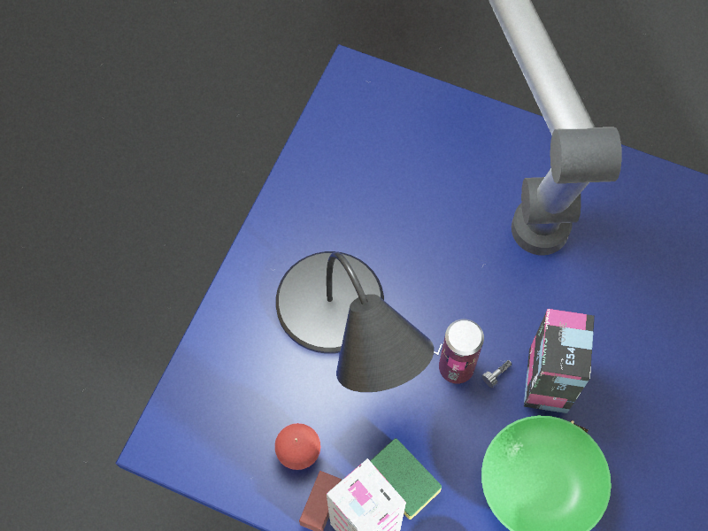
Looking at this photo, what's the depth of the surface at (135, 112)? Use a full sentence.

The distance between the lens and the surface at (135, 112) is 2.42 m.

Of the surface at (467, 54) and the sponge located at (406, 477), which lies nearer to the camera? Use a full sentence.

Of the surface at (467, 54) and the sponge located at (406, 477), the one in front from the camera's view is the sponge located at (406, 477).

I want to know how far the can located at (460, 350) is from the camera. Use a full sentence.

The can located at (460, 350) has a depth from the camera of 1.38 m.

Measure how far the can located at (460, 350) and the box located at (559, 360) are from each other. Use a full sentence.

Going straight from the can located at (460, 350) to the box located at (559, 360) covers 0.13 m.

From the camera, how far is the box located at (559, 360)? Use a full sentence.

Looking through the camera, the box located at (559, 360) is about 1.35 m away.

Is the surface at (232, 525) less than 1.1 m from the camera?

No

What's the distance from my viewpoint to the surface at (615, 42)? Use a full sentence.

The photo places the surface at (615, 42) at a depth of 2.50 m.

